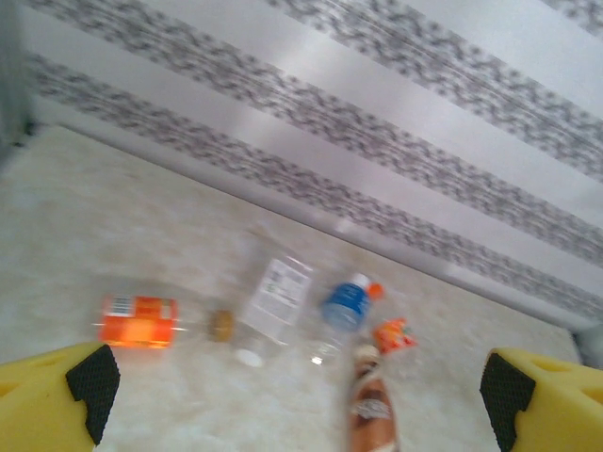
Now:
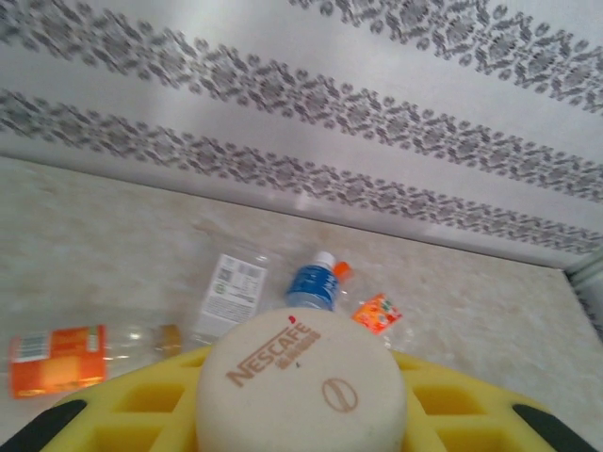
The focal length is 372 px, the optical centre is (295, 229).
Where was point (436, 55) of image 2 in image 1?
[490, 122]
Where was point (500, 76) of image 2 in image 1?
[541, 148]
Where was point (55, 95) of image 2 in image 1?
[160, 101]
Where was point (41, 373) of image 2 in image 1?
[124, 328]
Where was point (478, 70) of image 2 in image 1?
[523, 140]
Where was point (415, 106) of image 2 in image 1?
[462, 161]
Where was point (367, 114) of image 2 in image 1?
[419, 160]
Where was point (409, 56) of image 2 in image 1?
[466, 120]
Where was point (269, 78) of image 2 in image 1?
[343, 117]
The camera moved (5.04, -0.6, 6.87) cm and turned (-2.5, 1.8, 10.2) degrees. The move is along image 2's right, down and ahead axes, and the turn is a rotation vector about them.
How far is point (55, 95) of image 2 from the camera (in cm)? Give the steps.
In image 1: (160, 101)
Lens distortion: small
With the camera's turn undone = (160, 101) rotated by (2.5, -1.8, -10.2) degrees = (122, 109)
Disparity in x = 122 - 55 = 67 px
Pixels from centre = 122 - 295 = -173 px
Depth = (focal length * move right - pixels from centre * move ahead) / disparity = (372 * 5.04 - (-173) * 6.87) / 67 = (1874.88 - (-1188.51)) / 67 = 3063.39 / 67 = 45.7 cm
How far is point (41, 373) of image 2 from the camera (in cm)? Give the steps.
In image 1: (124, 328)
Lens distortion: small
With the camera's turn undone = (124, 328) rotated by (2.5, -1.8, -10.2) degrees = (131, 342)
Disparity in x = 131 - 41 = 90 px
Pixels from centre = 131 - 295 = -164 px
Depth = (focal length * move right - pixels from centre * move ahead) / disparity = (372 * 5.04 - (-164) * 6.87) / 90 = (1874.88 - (-1126.68)) / 90 = 3001.56 / 90 = 33.4 cm
